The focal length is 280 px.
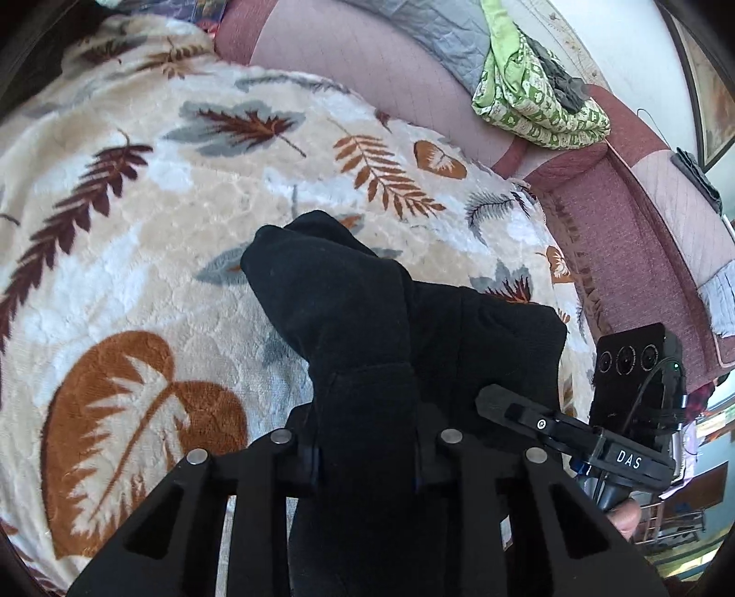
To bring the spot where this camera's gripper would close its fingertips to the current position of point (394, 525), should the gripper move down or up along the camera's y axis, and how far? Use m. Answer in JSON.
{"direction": "down", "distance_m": 0.036}

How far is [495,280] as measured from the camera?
13.57 inches

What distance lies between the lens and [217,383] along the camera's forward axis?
0.437 feet

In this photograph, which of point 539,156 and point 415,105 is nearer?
point 415,105

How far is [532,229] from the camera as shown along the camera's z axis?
0.44 meters

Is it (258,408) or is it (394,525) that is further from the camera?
(258,408)

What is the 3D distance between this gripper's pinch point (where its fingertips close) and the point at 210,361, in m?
0.09

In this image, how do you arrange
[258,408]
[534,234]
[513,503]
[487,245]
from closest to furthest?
1. [513,503]
2. [258,408]
3. [487,245]
4. [534,234]

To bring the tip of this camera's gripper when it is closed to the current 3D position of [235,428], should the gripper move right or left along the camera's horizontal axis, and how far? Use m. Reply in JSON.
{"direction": "left", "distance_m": 0.068}

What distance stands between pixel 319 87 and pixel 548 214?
690mm

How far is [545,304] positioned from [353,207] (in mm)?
304

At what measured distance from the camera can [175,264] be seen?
0.15 meters

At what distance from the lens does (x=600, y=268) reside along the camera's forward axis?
1.861 ft

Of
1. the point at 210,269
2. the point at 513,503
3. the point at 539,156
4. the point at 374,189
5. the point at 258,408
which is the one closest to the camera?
the point at 513,503

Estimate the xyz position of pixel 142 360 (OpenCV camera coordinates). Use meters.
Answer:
(-0.119, 0.028, 0.114)

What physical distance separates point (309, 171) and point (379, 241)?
0.318 feet

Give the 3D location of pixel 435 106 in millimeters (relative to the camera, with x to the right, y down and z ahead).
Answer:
(146, -424, 475)

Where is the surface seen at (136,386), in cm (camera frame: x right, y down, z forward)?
(-11.9, 4.1, 10.6)

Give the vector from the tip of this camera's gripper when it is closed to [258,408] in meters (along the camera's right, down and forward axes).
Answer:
(-0.058, 0.020, 0.008)

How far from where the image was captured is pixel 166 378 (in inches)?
4.64

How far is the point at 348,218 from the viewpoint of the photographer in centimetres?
24.6

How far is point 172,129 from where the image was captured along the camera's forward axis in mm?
181

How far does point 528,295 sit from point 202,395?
400 millimetres

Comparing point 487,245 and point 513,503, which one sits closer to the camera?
point 513,503

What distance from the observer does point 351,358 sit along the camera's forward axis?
4.03 inches

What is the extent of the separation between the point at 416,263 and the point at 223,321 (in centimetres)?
18.3

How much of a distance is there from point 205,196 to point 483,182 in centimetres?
51.2
